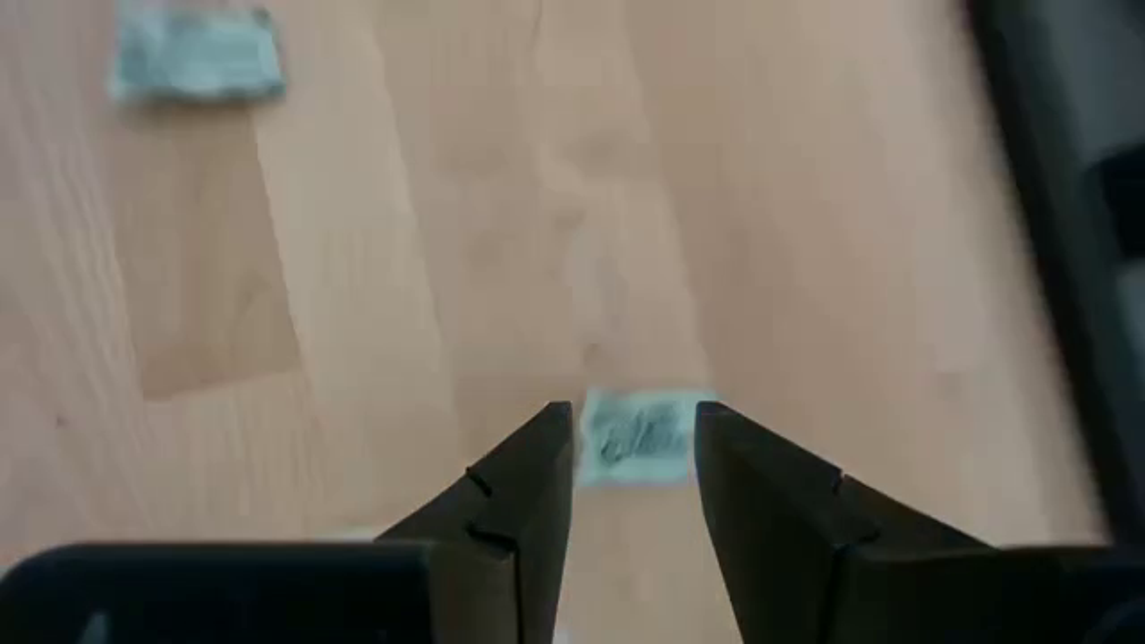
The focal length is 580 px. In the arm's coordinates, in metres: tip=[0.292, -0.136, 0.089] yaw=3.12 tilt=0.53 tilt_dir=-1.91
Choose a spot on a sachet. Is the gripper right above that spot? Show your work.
Sachet: pixel (637, 439)
Spot straight below the gripper: (558, 415)
Offset right in the picture ≈ 0.028 m
Offset up in the picture ≈ -0.007 m
Picture right, in the arm's axes = (cos(yaw), sin(yaw)) = (cos(3.12), sin(3.12)) = (-1.000, 0.022)
Picture up, in the arm's axes = (-sin(yaw), cos(yaw)) = (-0.022, -1.000)
Move = offset right × picture right + offset up × picture up = 0.028 × (-1.000, 0.022) + (-0.007) × (-0.022, -1.000) = (-0.028, 0.008) m
New position = tip + move = (0.292, -0.136) + (-0.028, 0.008) = (0.264, -0.128) m
Distance to move = √((-0.028)² + 0.008²) = 0.029 m
Lined up (within 0.02 m)? 0.029 ≥ 0.02, so no
